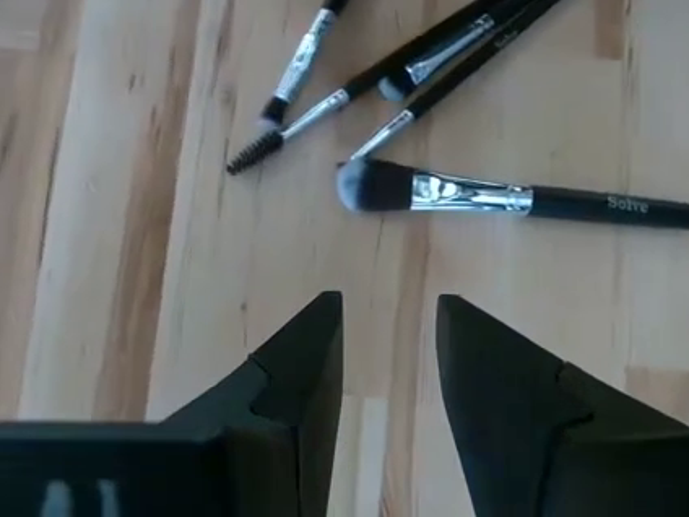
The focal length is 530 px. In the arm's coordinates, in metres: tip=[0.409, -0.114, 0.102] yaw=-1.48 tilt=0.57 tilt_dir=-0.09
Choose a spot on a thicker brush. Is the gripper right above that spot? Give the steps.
Thicker brush: at (527, 199)
Spot straight below the gripper: (352, 329)
Gap right in the picture ≈ 0.066 m
Gap up in the picture ≈ 0.048 m
Picture right, in the arm's axes = (cos(yaw), sin(yaw)) = (cos(-1.48), sin(-1.48)) = (0.091, -0.996)
Picture up, in the arm's axes = (-sin(yaw), cos(yaw)) = (0.996, 0.091)
Move = gap right × picture right + gap up × picture up = 0.066 × (0.091, -0.996) + 0.048 × (0.996, 0.091) = (0.054, -0.061) m
New position = tip + move = (0.409, -0.114) + (0.054, -0.061) = (0.463, -0.175) m
Distance to move = √(0.054² + (-0.061)²) = 0.081 m
Lined up (within 0.02 m)? 0.081 ≥ 0.02, so no
